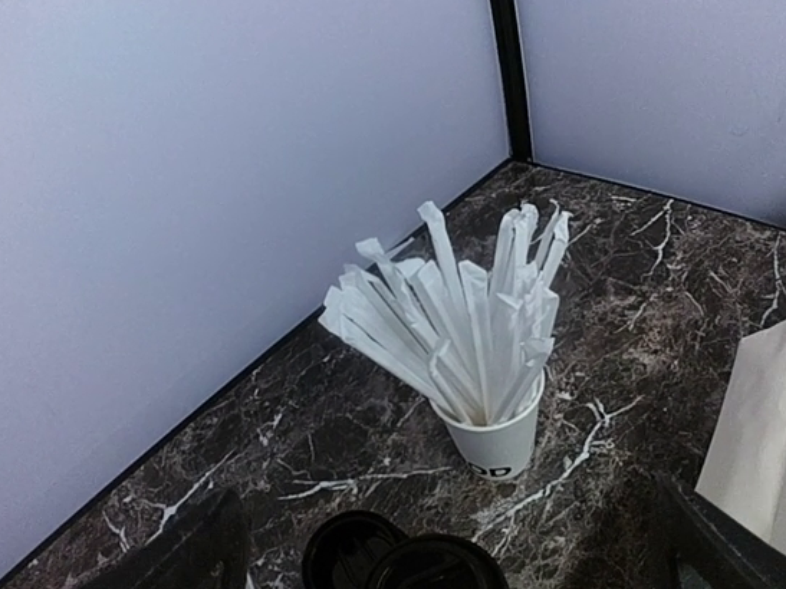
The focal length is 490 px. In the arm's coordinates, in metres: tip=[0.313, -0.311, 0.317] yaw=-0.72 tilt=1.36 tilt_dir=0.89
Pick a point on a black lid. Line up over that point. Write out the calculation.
Black lid: at (436, 568)
Going straight down, the gripper lands: below the picture
Error right in the picture ≈ -0.037 m
Error up in the picture ≈ 0.051 m
Picture right, in the arm's axes = (cos(yaw), sin(yaw)) = (cos(-0.72), sin(-0.72)) = (0.752, -0.659)
Picture up, in the arm's axes = (-sin(yaw), cos(yaw)) = (0.659, 0.752)
Move = error right × picture right + error up × picture up = -0.037 × (0.752, -0.659) + 0.051 × (0.659, 0.752) = (0.006, 0.063) m
Target = tip + move = (0.313, -0.311) + (0.006, 0.063) = (0.319, -0.248) m
Length of the move = √(0.006² + 0.063²) = 0.063 m
Lined up already (within 0.02 m)? 0.063 ≥ 0.02, so no
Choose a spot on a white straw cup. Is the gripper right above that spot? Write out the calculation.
White straw cup: at (496, 451)
Going straight down, the gripper lands: below the picture
Error right in the picture ≈ 0.000 m
Error up in the picture ≈ 0.161 m
Picture right, in the arm's axes = (cos(yaw), sin(yaw)) = (cos(-0.72), sin(-0.72)) = (0.752, -0.659)
Picture up, in the arm's axes = (-sin(yaw), cos(yaw)) = (0.659, 0.752)
Move = error right × picture right + error up × picture up = 0.000 × (0.752, -0.659) + 0.161 × (0.659, 0.752) = (0.106, 0.121) m
Target = tip + move = (0.313, -0.311) + (0.106, 0.121) = (0.419, -0.190) m
Length of the move = √(0.106² + 0.121²) = 0.161 m
Lined up (within 0.02 m)? 0.161 ≥ 0.02, so no
